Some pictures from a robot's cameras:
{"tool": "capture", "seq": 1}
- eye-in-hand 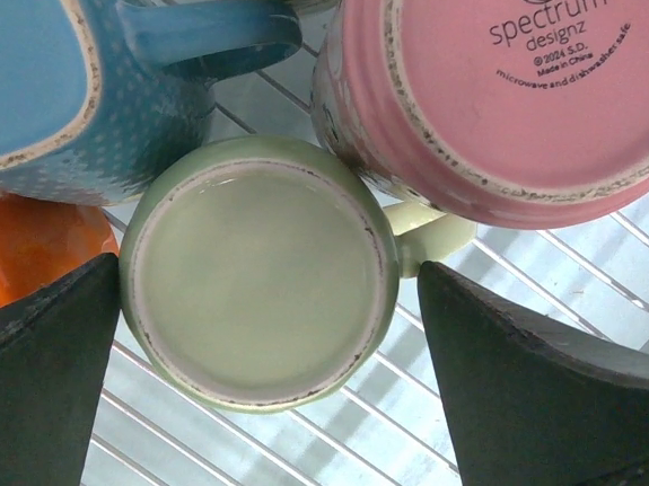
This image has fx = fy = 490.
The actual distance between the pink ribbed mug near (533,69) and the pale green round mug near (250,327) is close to 9.1 centimetres.
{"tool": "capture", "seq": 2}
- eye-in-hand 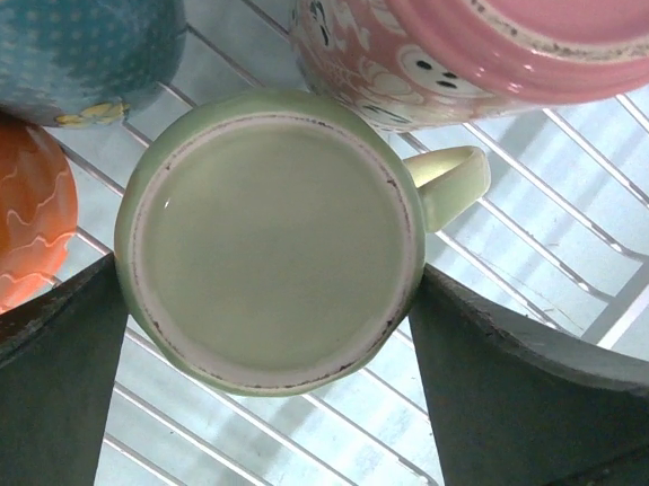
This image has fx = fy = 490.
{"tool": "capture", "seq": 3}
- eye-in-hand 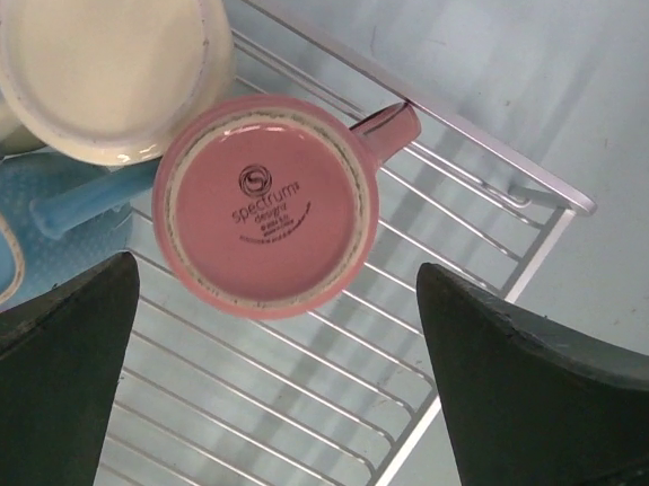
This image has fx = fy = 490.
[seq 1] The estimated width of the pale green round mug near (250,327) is 7.6 centimetres.
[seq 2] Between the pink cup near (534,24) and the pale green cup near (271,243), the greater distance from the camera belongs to the pale green cup.
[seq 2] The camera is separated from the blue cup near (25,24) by 10.2 centimetres.
